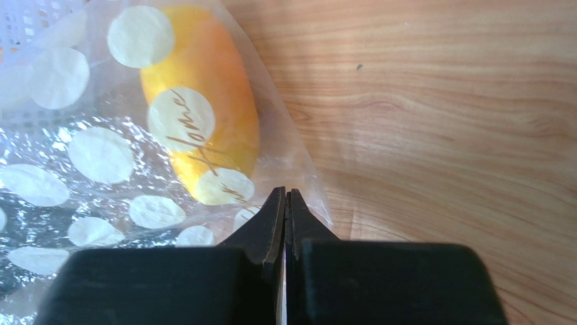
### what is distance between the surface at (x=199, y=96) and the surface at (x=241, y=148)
3.1 centimetres

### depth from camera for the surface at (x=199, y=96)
13.3 centimetres

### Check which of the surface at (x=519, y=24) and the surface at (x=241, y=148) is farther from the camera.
the surface at (x=241, y=148)

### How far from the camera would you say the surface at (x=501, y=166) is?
10.9 centimetres

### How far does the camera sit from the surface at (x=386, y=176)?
13.9 centimetres

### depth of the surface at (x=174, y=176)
13.7 centimetres

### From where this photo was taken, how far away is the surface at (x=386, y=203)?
14.1 centimetres

